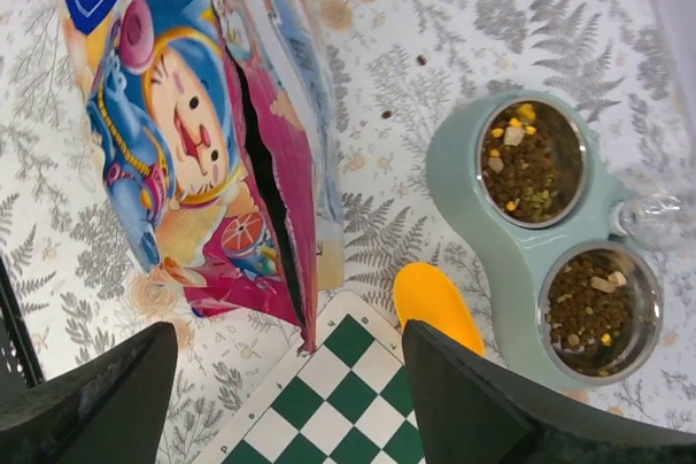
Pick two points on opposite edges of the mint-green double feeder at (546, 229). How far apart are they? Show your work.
Actual size: about 28.9 cm
Opposite edges: (488, 96), (613, 381)
Size in the image = sqrt((613 - 488)^2 + (381 - 96)^2) = 311 px
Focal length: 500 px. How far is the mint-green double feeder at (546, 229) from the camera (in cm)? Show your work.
Depth = focal length * actual size / size in the image = 500 * 28.9 / 311 = 46.5 cm
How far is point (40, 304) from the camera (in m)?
0.42
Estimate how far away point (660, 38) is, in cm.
54.0
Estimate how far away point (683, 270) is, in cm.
54.2
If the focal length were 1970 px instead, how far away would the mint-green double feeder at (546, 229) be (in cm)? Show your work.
Depth = focal length * actual size / size in the image = 1970 * 28.9 / 311 = 183.1 cm
